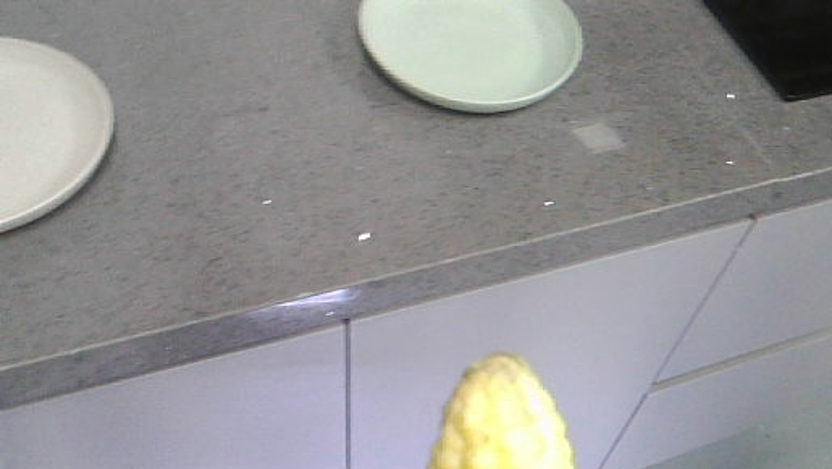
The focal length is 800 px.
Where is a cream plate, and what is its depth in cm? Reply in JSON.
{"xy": [464, 55], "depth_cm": 72.3}
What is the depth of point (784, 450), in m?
1.590
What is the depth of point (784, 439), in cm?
160.5
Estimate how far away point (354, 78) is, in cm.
69.3
